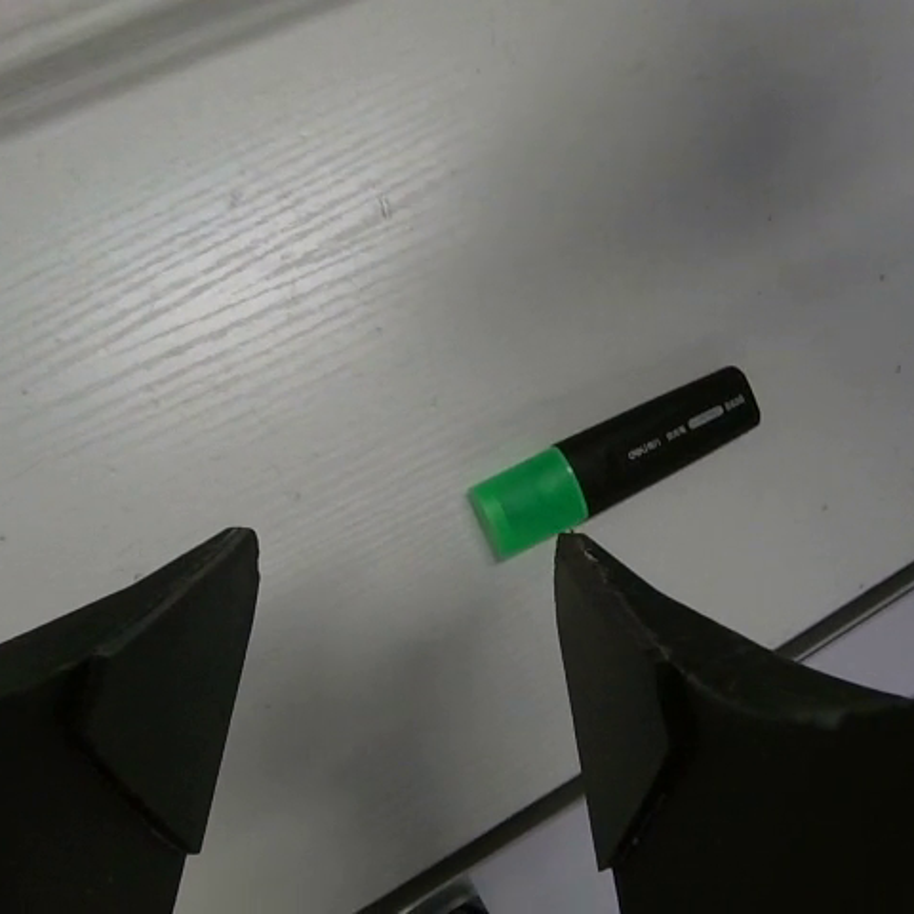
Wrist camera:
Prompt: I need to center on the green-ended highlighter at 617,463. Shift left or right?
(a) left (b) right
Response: (b)

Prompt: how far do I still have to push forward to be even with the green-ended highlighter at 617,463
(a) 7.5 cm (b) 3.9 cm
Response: (a)

